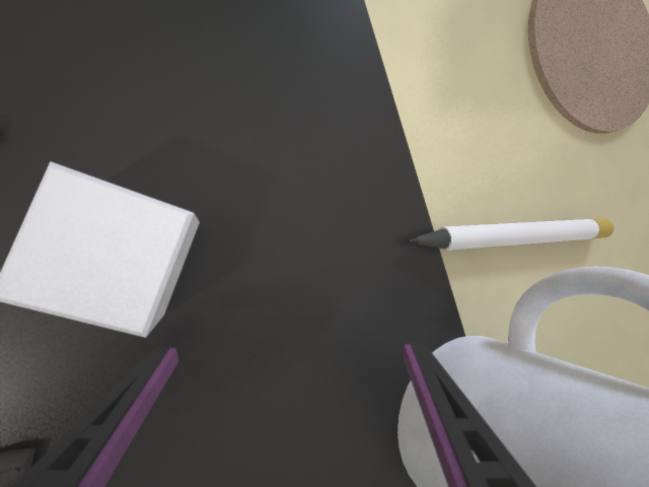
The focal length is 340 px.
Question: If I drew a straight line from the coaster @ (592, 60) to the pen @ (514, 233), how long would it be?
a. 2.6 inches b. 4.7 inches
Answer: b.

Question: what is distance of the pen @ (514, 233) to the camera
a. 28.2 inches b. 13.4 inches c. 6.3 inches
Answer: c.

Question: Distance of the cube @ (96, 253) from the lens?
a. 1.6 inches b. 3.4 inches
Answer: b.

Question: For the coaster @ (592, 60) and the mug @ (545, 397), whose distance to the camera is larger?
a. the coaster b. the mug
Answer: a.

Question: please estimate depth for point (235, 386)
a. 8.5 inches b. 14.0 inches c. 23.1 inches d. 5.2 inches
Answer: d.

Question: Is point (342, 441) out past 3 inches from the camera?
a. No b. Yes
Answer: b.

